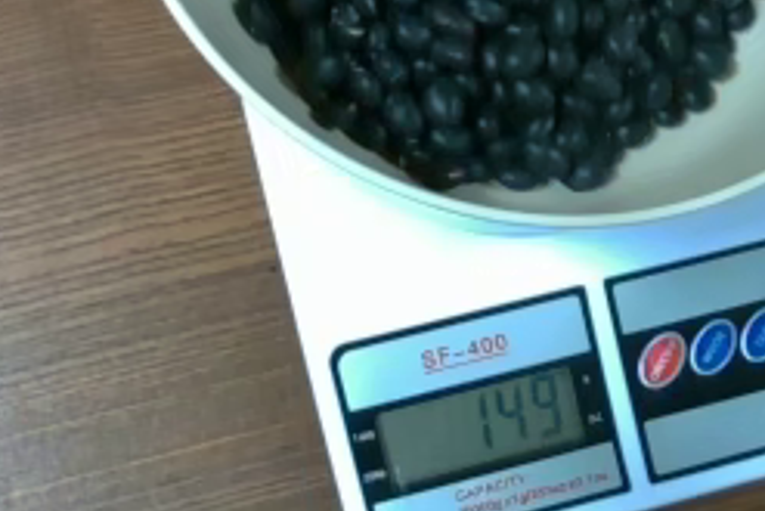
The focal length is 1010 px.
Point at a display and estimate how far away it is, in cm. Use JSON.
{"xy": [503, 419], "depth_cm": 26.1}
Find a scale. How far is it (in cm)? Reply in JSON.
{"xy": [577, 373], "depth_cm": 26.3}
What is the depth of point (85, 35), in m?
0.278
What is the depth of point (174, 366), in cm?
27.3
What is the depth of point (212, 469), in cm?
27.2
